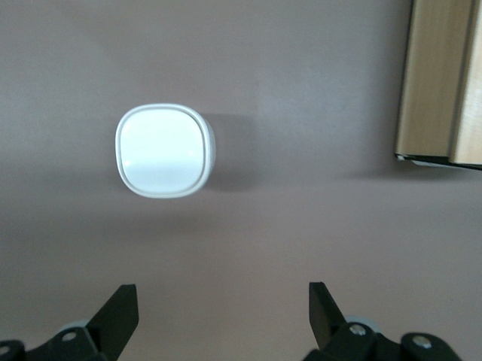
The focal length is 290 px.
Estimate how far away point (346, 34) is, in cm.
49.9
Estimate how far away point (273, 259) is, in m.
0.566
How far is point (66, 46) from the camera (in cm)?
50.6
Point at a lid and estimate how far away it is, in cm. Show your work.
Location: (163, 139)
Edge pixels: (116, 150), (212, 150)
Size in the image = 212 − 116 = 96 px
Actual size ≈ 13.3 cm
Distance from the camera = focal length × actual size / size in the image = 290 × 13.3 / 96 = 40.2 cm
